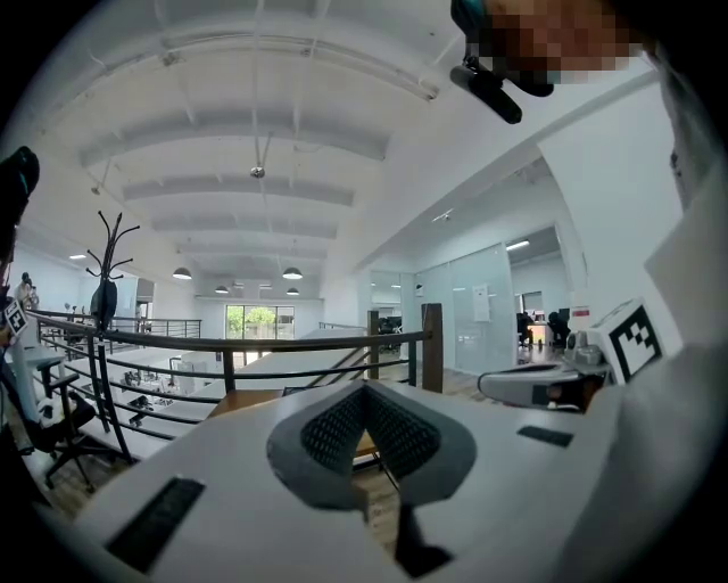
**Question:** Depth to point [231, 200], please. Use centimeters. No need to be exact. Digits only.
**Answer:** 328

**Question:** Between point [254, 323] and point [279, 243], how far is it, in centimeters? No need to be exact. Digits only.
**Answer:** 323

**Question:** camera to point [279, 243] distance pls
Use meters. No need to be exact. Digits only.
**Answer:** 5.30

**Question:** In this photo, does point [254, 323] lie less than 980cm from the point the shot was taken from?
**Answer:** Yep

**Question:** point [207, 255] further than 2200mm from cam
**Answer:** Yep

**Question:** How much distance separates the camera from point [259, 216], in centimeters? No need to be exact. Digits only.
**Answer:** 414

